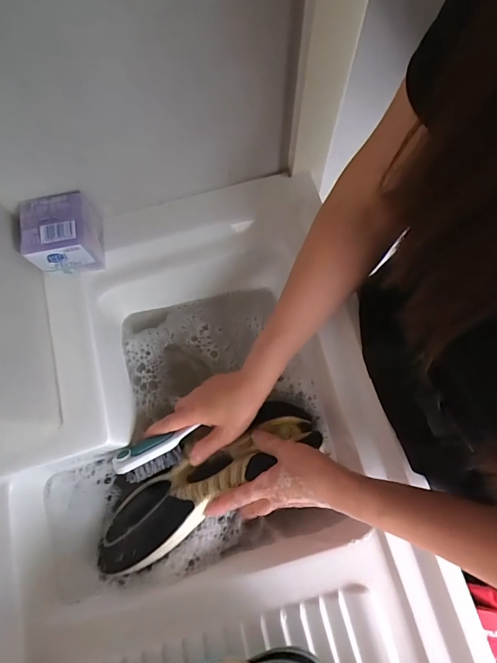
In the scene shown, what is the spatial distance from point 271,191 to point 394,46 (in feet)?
0.667

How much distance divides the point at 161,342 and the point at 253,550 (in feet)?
0.955

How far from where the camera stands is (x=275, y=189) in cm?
52.2

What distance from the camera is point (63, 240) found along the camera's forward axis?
0.426 m

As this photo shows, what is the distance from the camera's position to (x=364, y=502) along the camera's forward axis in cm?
36.1

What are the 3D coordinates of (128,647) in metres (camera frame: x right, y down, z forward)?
(-0.130, 0.342, 0.417)

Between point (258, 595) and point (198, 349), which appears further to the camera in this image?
point (198, 349)

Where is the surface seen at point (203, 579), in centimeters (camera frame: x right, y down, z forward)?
(-5.1, 28.3, 44.0)

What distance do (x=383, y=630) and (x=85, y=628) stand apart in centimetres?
32.2

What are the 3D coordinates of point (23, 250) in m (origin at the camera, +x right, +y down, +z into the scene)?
(-0.253, -0.090, 0.432)

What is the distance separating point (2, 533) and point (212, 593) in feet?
0.820

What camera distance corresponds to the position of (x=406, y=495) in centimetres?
36.0

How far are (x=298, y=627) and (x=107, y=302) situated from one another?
0.449m

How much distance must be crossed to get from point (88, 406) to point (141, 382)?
0.076 m

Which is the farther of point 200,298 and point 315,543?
point 200,298

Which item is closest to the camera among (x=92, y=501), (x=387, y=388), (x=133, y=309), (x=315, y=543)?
(x=387, y=388)

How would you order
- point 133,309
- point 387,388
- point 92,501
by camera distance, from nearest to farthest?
point 387,388
point 92,501
point 133,309

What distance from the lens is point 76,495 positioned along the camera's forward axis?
48.7 centimetres

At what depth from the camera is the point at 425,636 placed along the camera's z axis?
39.6cm

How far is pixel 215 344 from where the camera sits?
55.0 cm

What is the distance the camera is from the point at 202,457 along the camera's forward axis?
476mm

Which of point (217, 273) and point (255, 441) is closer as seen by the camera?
point (255, 441)

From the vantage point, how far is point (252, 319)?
57.2 cm
